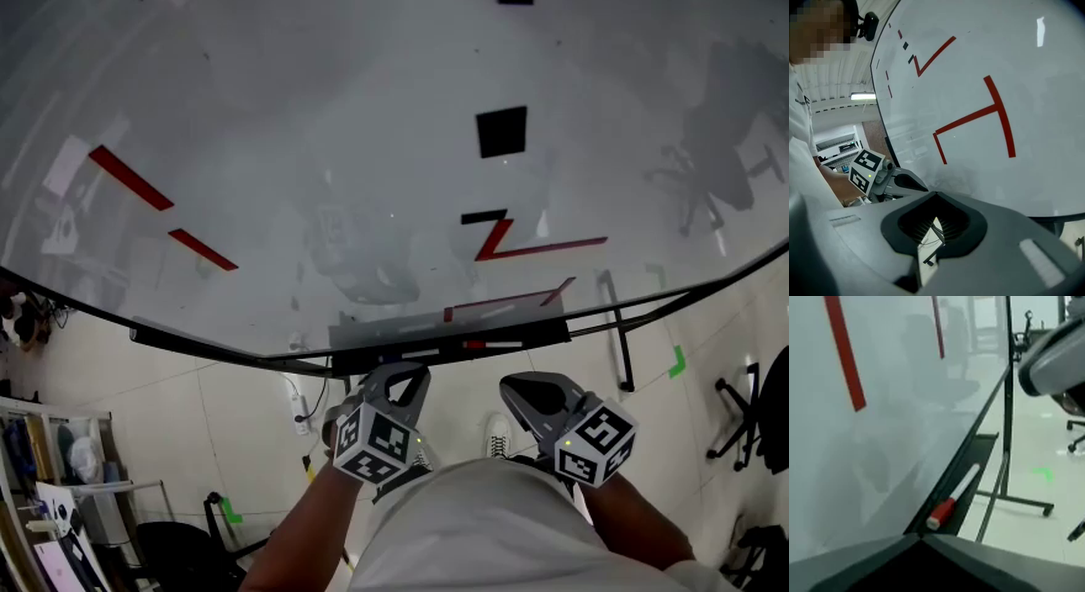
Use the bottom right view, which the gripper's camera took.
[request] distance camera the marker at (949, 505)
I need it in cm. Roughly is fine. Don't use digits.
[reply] twenty-three centimetres
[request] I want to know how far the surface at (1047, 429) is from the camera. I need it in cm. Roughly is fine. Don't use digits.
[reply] one hundred ninety-eight centimetres
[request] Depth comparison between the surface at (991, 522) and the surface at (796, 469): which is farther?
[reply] the surface at (991, 522)
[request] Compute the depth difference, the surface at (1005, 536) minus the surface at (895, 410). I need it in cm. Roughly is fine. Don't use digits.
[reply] ninety-four centimetres
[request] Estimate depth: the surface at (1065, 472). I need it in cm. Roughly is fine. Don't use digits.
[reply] one hundred forty-six centimetres
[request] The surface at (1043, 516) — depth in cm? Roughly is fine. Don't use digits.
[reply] one hundred eighteen centimetres
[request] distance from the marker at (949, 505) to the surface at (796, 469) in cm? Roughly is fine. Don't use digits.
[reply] seventeen centimetres
